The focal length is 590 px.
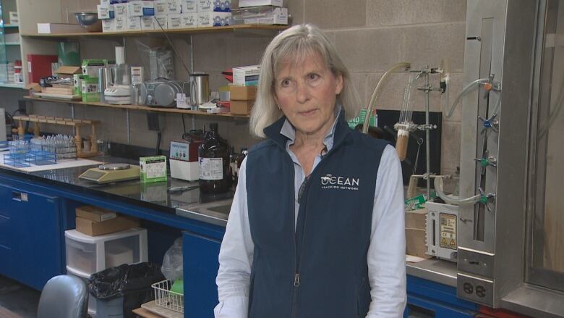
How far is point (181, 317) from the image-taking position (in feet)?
9.48

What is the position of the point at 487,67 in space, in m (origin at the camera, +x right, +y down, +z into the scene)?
(0.59, -0.26, 1.70)

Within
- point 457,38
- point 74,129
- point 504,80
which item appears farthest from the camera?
point 74,129

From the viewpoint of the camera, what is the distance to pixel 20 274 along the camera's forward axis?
380 centimetres

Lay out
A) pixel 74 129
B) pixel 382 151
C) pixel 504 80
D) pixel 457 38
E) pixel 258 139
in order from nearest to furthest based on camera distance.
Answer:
pixel 382 151 < pixel 504 80 < pixel 457 38 < pixel 258 139 < pixel 74 129

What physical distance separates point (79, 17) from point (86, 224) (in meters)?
1.57

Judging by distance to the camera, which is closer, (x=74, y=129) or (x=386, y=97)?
(x=386, y=97)

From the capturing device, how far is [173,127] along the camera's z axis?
3914 millimetres

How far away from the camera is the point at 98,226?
334 cm

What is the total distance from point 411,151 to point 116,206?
154 cm

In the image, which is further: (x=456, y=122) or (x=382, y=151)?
(x=456, y=122)

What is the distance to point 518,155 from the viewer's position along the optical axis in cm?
170

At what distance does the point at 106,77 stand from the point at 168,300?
1.73 metres

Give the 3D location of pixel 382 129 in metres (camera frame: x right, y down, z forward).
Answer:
(0.46, -0.14, 2.68)

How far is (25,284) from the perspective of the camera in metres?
3.84

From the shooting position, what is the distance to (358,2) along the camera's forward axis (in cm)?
286

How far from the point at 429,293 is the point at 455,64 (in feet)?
3.54

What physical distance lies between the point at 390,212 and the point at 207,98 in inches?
87.6

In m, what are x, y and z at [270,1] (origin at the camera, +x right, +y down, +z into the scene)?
(-0.06, -0.80, 2.99)

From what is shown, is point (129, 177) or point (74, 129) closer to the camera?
point (129, 177)

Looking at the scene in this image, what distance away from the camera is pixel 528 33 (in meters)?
1.65

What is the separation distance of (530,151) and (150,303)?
6.92 ft

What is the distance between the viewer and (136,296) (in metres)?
3.21
